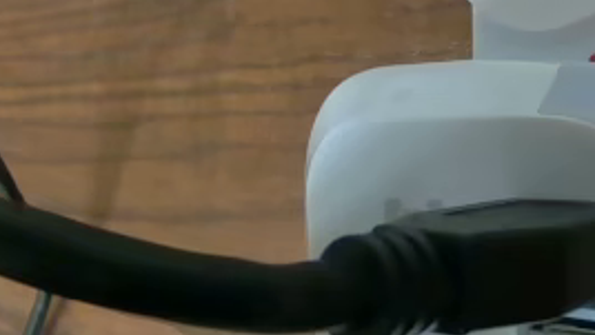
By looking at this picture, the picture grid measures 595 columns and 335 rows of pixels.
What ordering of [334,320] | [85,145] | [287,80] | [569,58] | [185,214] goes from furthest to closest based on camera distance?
1. [85,145]
2. [185,214]
3. [287,80]
4. [569,58]
5. [334,320]

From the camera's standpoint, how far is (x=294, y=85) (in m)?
0.178

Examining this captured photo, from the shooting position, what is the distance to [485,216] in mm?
63

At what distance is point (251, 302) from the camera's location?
0.047 metres

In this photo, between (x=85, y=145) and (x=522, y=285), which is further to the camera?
(x=85, y=145)

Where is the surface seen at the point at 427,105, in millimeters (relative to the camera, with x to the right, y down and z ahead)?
(16, -8, 89)

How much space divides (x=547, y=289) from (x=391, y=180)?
0.126ft

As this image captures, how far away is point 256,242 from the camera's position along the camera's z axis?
0.190 metres

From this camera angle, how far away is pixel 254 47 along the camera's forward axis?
0.186 meters

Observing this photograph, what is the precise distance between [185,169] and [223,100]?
24mm

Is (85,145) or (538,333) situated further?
(85,145)

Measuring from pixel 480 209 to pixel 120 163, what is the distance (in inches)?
6.59

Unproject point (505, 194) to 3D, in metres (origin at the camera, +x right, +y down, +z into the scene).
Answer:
(0.024, 0.003, 0.080)

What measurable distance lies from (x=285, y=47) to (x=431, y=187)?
3.89 inches

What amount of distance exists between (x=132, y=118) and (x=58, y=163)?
4.0 centimetres

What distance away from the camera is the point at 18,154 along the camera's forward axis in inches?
10.05

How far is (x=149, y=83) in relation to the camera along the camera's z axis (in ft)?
0.691

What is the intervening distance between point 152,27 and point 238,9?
32 millimetres

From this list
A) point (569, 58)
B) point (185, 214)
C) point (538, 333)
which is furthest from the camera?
point (185, 214)

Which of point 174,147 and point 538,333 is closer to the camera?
point 538,333

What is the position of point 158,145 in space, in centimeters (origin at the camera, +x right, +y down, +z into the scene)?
(-3.9, -0.6, 21.1)

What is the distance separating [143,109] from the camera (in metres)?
0.214

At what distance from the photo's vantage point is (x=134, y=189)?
0.718 ft
